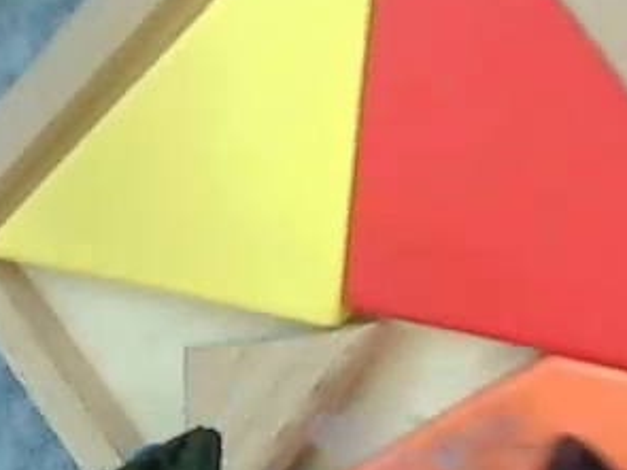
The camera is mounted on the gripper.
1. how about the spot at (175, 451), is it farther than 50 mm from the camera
Yes
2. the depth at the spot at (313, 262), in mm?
It's 143 mm away.
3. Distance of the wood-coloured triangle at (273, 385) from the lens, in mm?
Roughly 153 mm.
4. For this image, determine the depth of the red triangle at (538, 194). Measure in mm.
Depth: 127 mm.
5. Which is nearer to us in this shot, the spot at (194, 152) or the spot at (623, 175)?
The spot at (623, 175) is in front.
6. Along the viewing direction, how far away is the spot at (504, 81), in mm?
Roughly 127 mm.
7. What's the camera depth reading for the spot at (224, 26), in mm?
About 143 mm from the camera.
